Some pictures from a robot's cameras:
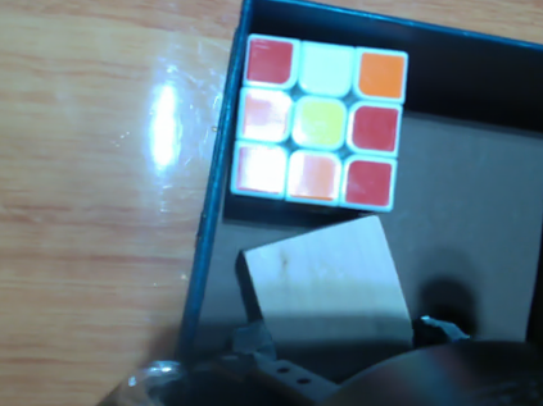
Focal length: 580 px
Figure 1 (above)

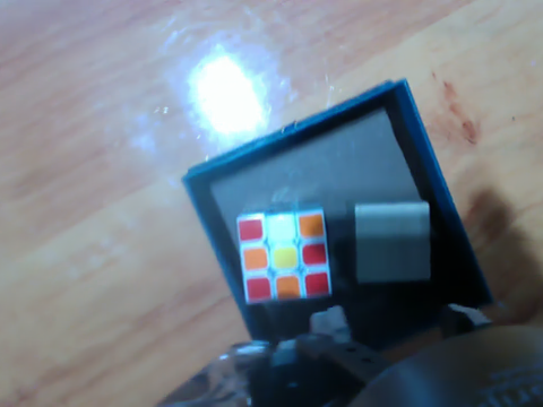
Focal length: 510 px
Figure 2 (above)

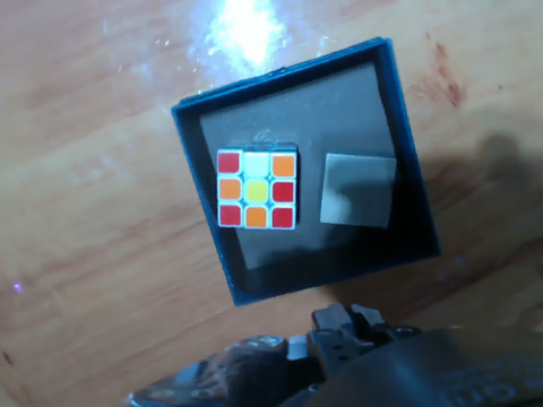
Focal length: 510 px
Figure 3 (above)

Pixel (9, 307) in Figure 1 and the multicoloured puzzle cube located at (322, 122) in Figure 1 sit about 6 inches from each other.
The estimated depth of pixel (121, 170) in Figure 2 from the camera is 15 inches.
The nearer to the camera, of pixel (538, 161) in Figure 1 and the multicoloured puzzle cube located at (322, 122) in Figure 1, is the multicoloured puzzle cube located at (322, 122) in Figure 1.
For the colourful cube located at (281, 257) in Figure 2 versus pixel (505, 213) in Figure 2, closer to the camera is the colourful cube located at (281, 257) in Figure 2.
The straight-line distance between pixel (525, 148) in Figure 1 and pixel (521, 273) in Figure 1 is 2 inches.
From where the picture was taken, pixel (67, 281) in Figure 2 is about 15 inches away.
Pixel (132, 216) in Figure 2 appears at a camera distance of 15 inches.
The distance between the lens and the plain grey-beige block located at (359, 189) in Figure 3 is 14 inches.
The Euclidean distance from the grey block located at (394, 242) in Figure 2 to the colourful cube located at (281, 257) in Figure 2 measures 3 inches.
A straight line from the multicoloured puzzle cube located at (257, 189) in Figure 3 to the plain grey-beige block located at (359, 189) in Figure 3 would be 3 inches long.
